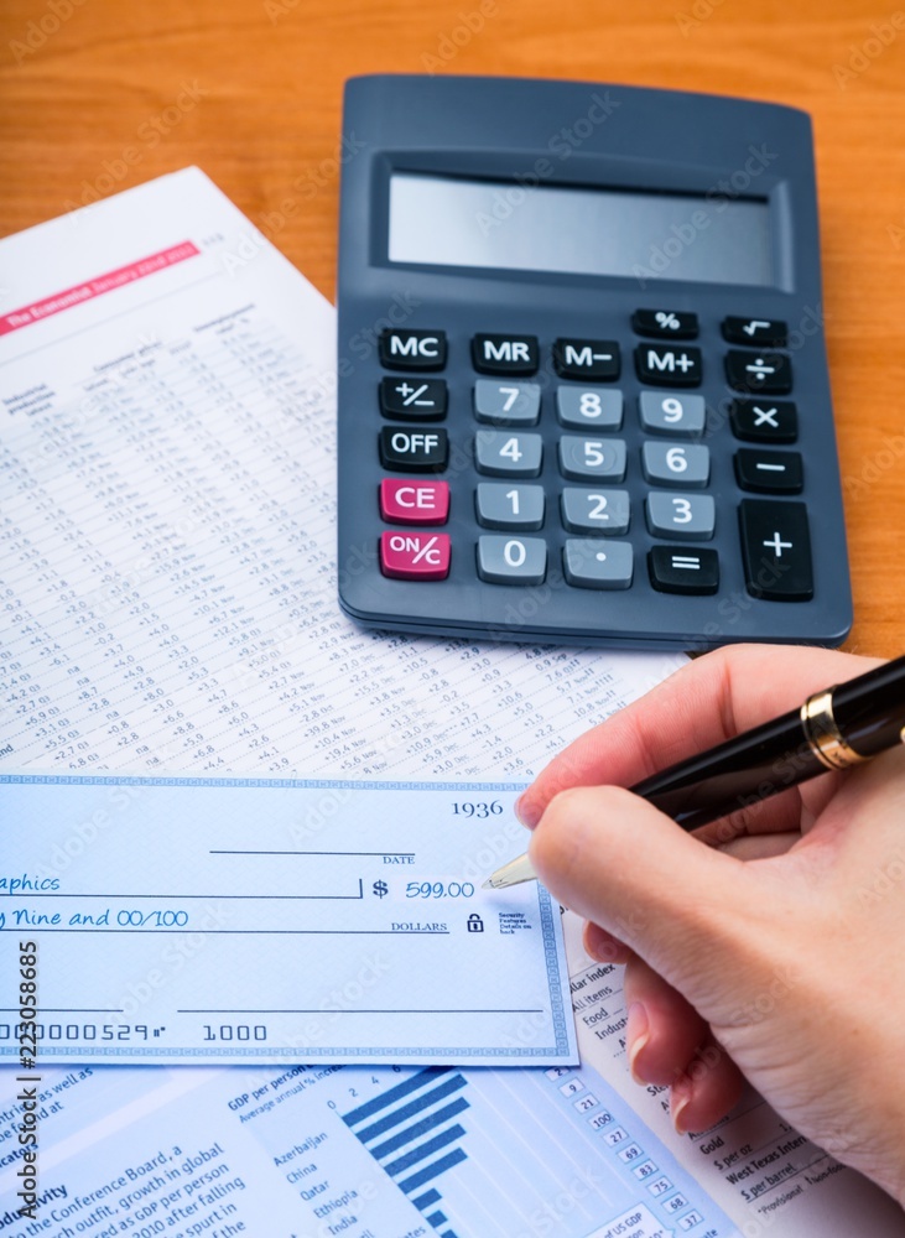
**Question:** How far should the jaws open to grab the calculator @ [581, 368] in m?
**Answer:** about 0.106m

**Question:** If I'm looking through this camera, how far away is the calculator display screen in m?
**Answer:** about 0.438m

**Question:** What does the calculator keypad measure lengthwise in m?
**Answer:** about 0.086m

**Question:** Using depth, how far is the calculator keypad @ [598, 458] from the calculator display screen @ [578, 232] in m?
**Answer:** about 0.062m

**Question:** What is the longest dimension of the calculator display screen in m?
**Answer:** about 0.084m

